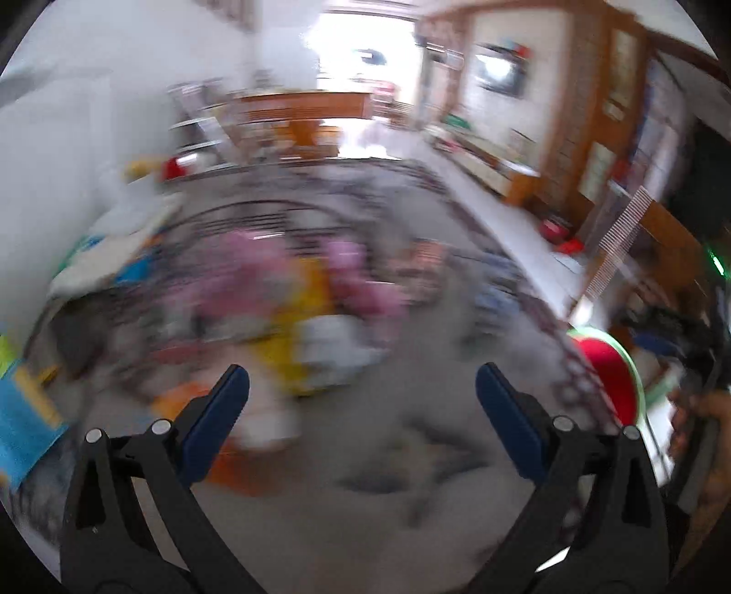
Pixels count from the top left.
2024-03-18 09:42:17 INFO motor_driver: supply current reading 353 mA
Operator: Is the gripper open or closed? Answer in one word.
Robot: Open
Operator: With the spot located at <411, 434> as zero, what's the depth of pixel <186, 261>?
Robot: approximately 15.2 centimeters
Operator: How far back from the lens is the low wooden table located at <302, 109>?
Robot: approximately 65.3 centimeters
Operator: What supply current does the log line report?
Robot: 353 mA
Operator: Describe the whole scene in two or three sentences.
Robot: A blurry indoor view shows a wide grey patterned surface with a pile of pink, yellow, white and orange items on it. Wooden furniture stands towards the back, where bright light comes in, and a screen is mounted on the wall to the right. A hand holding a dark device is at the right edge, and two dark gripper fingers with blue pads are in the foreground.
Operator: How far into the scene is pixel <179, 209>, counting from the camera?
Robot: approximately 49.4 centimeters
